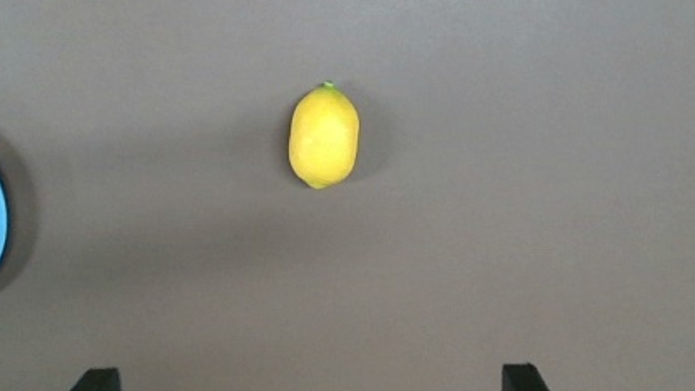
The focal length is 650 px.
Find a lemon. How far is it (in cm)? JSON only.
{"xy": [324, 129], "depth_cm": 55.0}
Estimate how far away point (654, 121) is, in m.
0.616
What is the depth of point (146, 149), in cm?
61.1
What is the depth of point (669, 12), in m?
0.599
